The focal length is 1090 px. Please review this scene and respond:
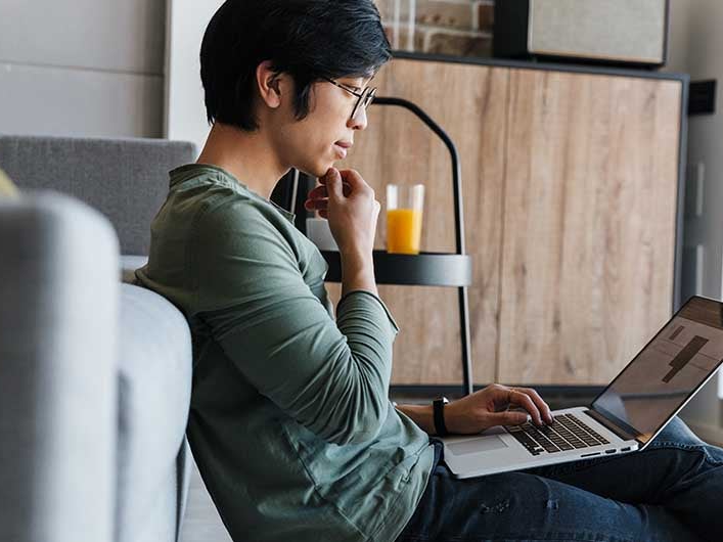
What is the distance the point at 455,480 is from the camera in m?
1.14

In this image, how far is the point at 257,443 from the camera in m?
1.01

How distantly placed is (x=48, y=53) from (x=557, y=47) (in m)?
1.47

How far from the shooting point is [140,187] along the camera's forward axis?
2.79m

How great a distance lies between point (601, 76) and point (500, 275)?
2.19 feet

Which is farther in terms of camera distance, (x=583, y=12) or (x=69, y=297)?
(x=583, y=12)

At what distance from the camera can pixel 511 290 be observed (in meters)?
3.16

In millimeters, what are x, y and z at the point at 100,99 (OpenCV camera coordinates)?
(-745, -489, 3137)

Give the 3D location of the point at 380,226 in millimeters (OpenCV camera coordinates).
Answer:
(55, -125, 3064)

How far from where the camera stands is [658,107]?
3.24 m

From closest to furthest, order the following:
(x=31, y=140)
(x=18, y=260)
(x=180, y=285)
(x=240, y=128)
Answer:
(x=18, y=260), (x=180, y=285), (x=240, y=128), (x=31, y=140)

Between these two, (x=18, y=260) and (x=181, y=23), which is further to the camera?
(x=181, y=23)

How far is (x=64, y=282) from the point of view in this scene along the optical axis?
0.44 metres

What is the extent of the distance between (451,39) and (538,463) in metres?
2.46

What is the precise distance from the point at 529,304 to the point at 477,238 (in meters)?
0.26

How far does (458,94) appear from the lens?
3076 mm

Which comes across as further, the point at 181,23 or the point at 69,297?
the point at 181,23

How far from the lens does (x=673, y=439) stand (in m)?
1.31

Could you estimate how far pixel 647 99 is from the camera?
3.22 meters

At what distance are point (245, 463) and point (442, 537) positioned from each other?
223 millimetres

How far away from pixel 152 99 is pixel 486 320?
3.81ft

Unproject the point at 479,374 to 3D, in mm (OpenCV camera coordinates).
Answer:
(343, 302, 3160)

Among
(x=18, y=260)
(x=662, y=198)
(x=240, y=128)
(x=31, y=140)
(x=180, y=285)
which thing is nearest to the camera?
(x=18, y=260)
